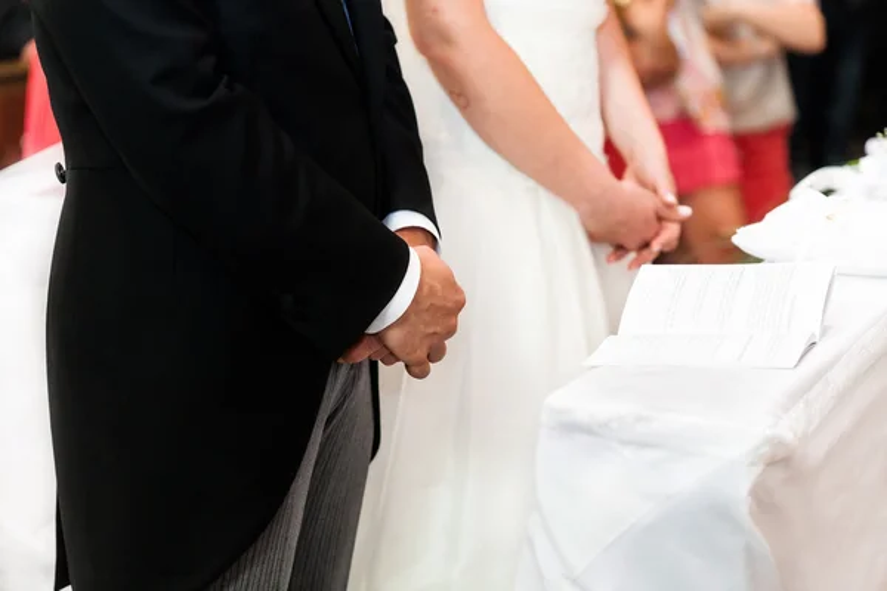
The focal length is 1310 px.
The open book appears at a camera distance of 1.24 metres.
